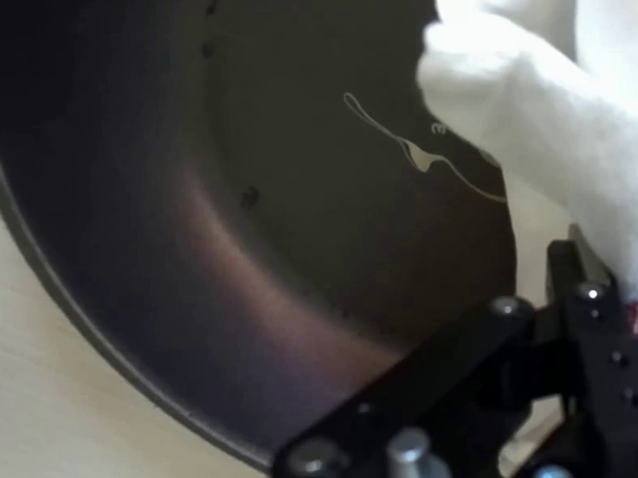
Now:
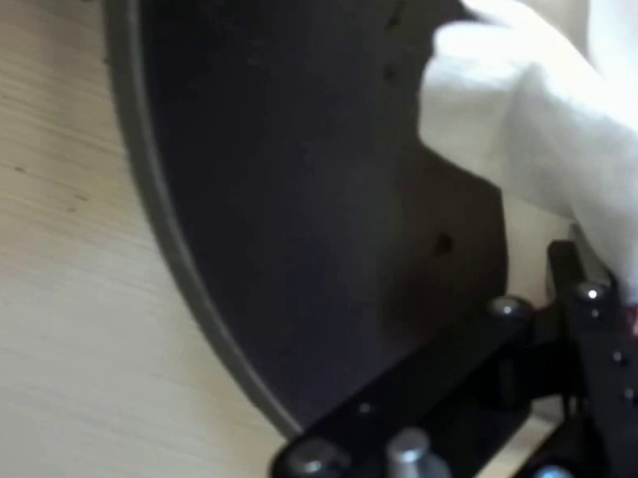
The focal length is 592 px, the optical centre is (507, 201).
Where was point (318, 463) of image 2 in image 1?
on the gripper
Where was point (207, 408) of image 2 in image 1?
[35, 315]
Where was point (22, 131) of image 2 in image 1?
out of view
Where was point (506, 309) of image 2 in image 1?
on the gripper
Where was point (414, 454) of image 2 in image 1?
on the gripper
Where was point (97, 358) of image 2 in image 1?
out of view
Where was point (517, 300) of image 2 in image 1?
on the gripper
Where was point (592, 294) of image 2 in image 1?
on the gripper
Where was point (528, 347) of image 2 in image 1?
on the gripper
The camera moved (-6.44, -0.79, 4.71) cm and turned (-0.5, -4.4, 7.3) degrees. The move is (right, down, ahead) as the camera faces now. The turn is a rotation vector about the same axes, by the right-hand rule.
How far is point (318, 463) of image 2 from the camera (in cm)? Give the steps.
In image 1: it moves with the camera, so can't triangulate
Depth by eye: about 8.0 cm
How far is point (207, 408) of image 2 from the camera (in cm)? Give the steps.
In image 1: (35, 315)
Lens distortion: small
Corrected for the turn = (35, 315) rotated by (0.5, 4.4, -7.3) degrees = (122, 357)
Parallax in x = 122 - 207 = -85 px
Pixels from centre = 122 - 507 = -385 px
Depth = (focal length * move right - pixels from centre * move ahead) / parallax = (592 * (-6.44) - (-385) * 4.71) / (-85) = (-3812.48 - (-1813.35)) / (-85) = -1999.13 / (-85) = 23.5 cm
